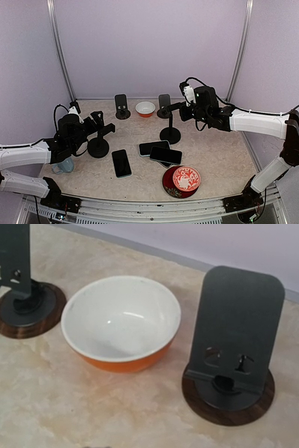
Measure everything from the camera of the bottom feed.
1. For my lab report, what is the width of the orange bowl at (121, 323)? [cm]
In reality, the orange bowl at (121, 323) is 11.5 cm wide.
